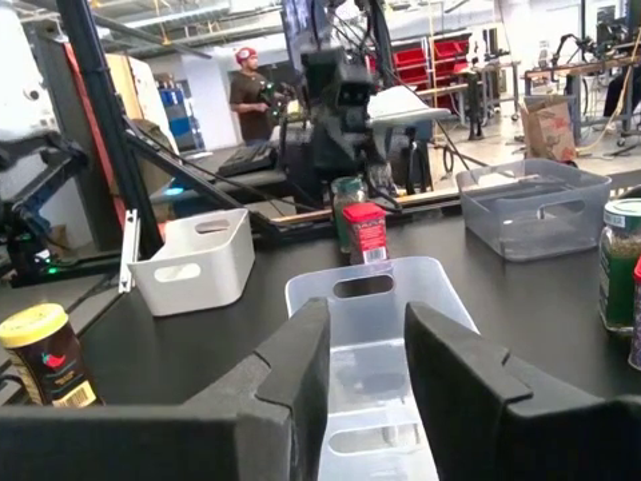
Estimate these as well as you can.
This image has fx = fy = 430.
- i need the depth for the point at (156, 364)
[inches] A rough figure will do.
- It's roughly 18 inches from the lens.
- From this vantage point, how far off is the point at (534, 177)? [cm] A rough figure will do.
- Roughly 67 centimeters from the viewpoint.
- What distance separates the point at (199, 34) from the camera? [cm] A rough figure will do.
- Estimated at 385 centimeters.
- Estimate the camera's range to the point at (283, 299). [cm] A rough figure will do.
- 56 centimeters.
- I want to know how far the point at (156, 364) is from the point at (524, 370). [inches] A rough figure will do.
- roughly 18 inches
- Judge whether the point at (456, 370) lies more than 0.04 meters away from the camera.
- yes
